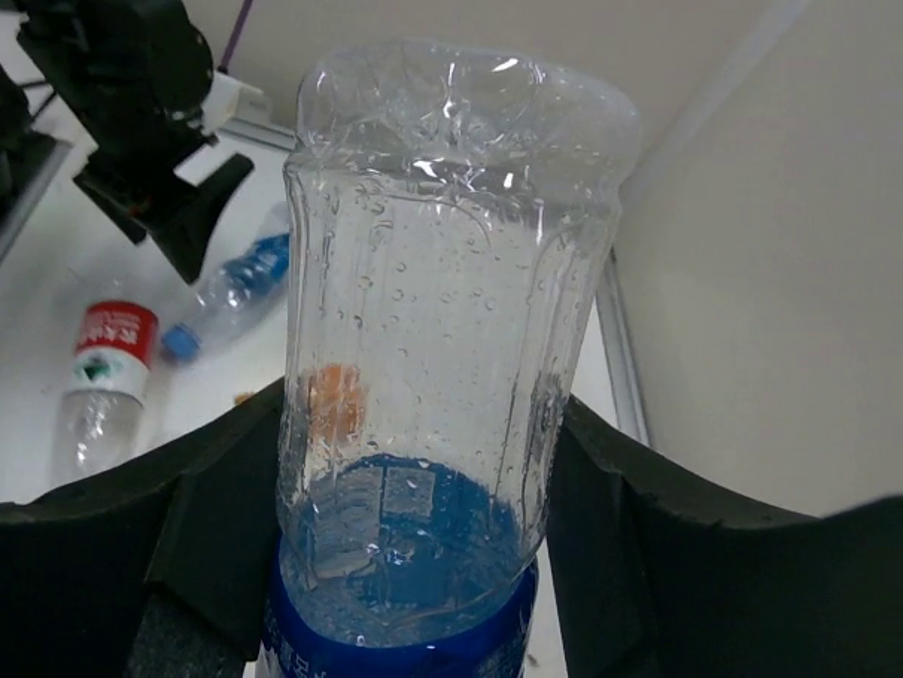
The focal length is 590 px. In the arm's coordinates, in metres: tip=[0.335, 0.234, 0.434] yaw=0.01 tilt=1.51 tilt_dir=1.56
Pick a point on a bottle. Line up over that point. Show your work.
Bottle: at (103, 403)
Going straight down, the gripper lands at: (224, 625)
Error right in the image ≈ -0.133 m
Error up in the image ≈ 0.145 m
Image right, in the arm's axes = (cos(yaw), sin(yaw)) = (cos(0.01), sin(0.01)) = (1.000, 0.010)
Image up, in the arm's axes = (-sin(yaw), cos(yaw)) = (-0.010, 1.000)
Move = error right × image right + error up × image up = -0.133 × (1.000, 0.010) + 0.145 × (-0.010, 1.000) = (-0.134, 0.144) m
Target = tip + move = (0.335, 0.234) + (-0.134, 0.144) = (0.201, 0.378) m
Length of the move = √((-0.134)² + 0.144²) = 0.197 m
Already lined up (within 0.02 m)? 0.197 ≥ 0.02, so no
